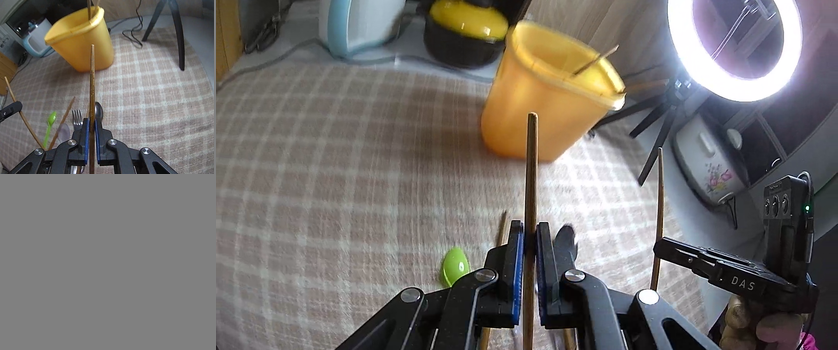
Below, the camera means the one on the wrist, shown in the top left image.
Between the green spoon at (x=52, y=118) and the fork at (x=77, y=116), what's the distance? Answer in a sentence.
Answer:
The green spoon at (x=52, y=118) and the fork at (x=77, y=116) sit about 8.0 centimeters from each other.
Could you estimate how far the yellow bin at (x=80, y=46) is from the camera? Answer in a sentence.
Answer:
The yellow bin at (x=80, y=46) lies at roughly 21.3 centimeters from the camera.
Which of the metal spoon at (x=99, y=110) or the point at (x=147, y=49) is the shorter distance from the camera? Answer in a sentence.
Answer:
Between the metal spoon at (x=99, y=110) and the point at (x=147, y=49), the one that comes first in depth is the metal spoon at (x=99, y=110).
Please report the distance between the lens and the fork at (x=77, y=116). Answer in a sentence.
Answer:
In this image, the depth of the fork at (x=77, y=116) is roughly 23.7 centimeters.
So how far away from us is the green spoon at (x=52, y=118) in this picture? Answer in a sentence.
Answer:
The z-distance from the camera to the green spoon at (x=52, y=118) is 25.3 centimeters.
